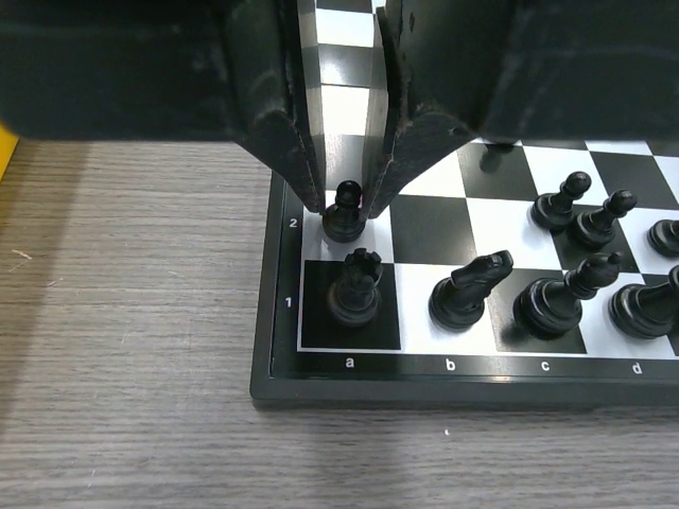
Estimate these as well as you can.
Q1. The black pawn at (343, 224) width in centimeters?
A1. 1.4 cm wide.

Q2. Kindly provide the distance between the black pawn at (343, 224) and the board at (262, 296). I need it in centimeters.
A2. ~3.8 cm

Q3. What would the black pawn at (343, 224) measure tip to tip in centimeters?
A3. About 2.1 cm.

